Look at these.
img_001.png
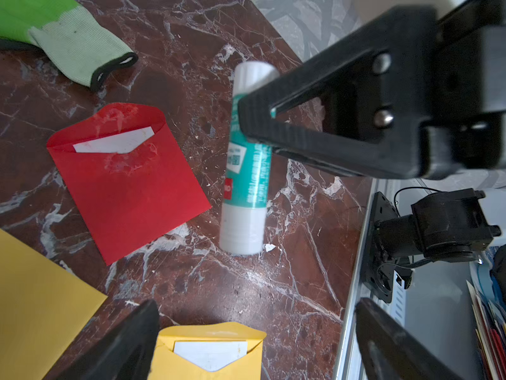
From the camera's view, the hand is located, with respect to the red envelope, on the right.
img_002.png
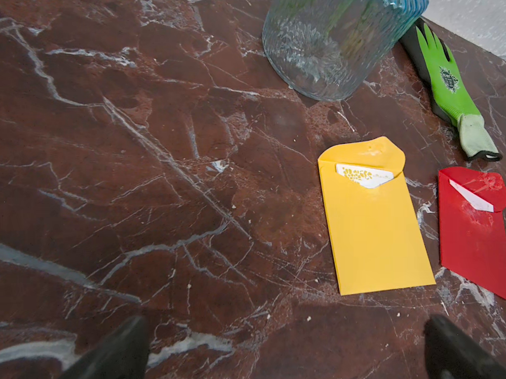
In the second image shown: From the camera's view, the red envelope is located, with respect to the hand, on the right.
